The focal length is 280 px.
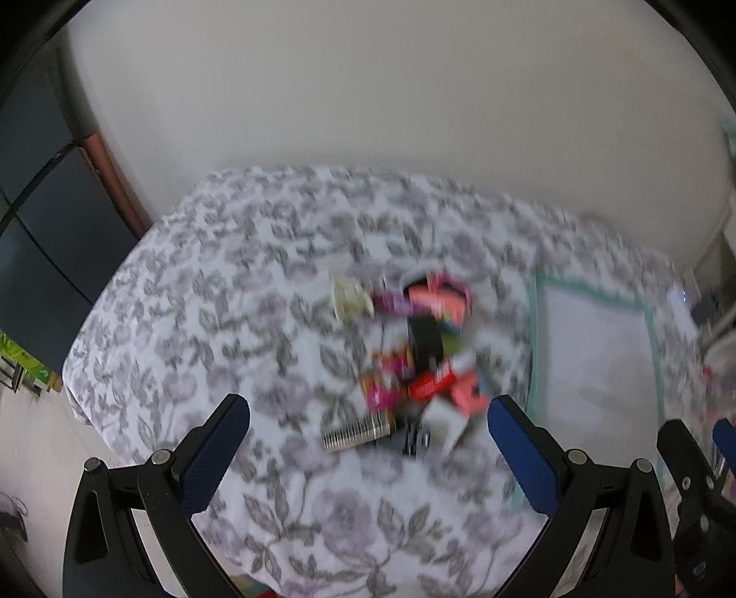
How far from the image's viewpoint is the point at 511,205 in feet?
1.501

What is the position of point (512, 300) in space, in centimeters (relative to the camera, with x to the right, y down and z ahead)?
(20.0, -2.2, 35.1)

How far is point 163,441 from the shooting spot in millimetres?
279

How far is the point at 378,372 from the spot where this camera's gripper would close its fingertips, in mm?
185

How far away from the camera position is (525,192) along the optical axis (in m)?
0.484

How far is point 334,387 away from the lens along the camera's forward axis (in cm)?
31.1

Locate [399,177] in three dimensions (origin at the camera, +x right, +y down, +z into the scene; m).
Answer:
(0.065, -0.283, 0.524)

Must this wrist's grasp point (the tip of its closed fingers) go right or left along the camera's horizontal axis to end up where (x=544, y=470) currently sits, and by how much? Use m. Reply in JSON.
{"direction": "right", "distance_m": 0.053}

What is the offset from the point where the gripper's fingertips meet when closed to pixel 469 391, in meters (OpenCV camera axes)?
(0.108, 0.043, 0.144)

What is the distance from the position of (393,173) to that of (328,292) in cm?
32.3

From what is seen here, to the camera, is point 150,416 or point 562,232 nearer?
point 150,416

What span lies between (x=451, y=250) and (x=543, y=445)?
37.1 cm

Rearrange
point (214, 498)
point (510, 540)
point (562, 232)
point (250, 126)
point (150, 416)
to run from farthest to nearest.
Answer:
point (250, 126) > point (562, 232) > point (150, 416) > point (214, 498) > point (510, 540)

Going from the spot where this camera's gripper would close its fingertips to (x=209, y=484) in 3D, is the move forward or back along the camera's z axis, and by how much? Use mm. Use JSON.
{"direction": "back", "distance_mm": 61}

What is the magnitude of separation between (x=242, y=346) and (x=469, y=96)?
0.569 metres

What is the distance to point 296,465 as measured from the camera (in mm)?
265

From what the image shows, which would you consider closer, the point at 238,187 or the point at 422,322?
the point at 422,322

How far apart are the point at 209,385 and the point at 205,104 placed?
755 millimetres

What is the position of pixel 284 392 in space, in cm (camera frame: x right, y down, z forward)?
(-9.6, 8.8, 31.2)

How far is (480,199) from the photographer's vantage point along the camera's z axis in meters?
0.471

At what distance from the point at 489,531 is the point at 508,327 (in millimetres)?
246

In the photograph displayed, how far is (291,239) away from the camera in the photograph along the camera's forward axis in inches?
17.76

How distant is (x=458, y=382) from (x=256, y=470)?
0.241 metres

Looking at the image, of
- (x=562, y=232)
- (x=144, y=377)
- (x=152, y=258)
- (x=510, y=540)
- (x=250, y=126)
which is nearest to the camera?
(x=510, y=540)

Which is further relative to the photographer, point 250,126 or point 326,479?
point 250,126

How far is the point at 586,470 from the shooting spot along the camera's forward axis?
2.09 inches

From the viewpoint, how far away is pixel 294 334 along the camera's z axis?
35.2 centimetres
